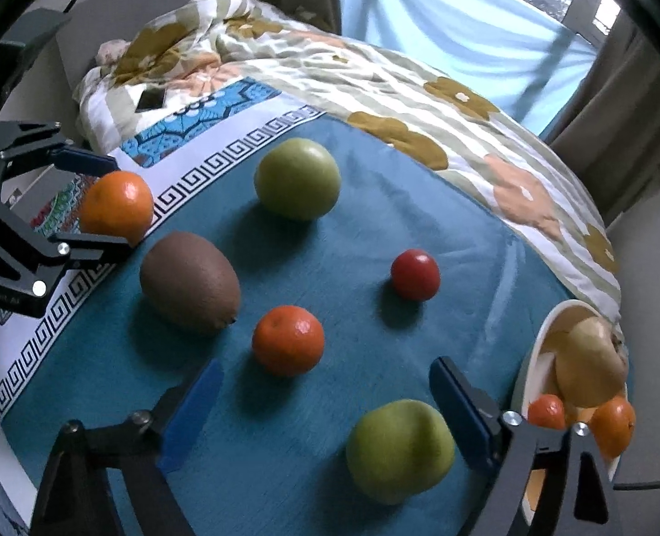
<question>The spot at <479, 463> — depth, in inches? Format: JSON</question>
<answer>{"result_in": 2.3}</answer>
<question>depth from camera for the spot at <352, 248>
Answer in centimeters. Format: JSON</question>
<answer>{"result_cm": 18.9}</answer>
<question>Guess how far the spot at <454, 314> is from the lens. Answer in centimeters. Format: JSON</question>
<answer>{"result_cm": 17.8}</answer>
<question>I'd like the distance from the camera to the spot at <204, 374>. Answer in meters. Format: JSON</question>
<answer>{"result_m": 0.089}</answer>
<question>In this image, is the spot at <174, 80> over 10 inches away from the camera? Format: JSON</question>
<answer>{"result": true}</answer>
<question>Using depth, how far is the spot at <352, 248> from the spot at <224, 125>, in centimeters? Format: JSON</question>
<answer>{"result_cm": 17.8}</answer>
